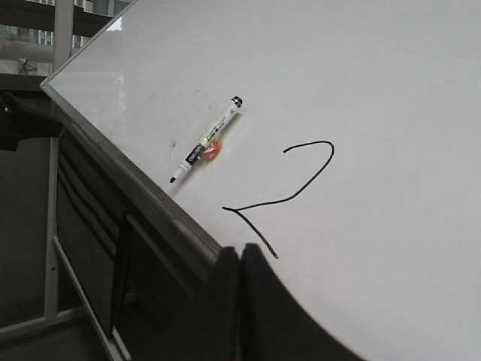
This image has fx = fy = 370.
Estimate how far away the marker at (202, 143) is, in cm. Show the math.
Actual size ≈ 13.5 cm
Endpoints: (171, 182), (240, 98)
Apparent size = √((240 - 171)² + (182 - 98)²) = 109 px
Depth = focal length · actual size / apparent size = 370 · 13.5 / 109 = 45.8 cm
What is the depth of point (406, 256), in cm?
28.9
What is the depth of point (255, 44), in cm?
55.6
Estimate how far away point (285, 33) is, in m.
0.538
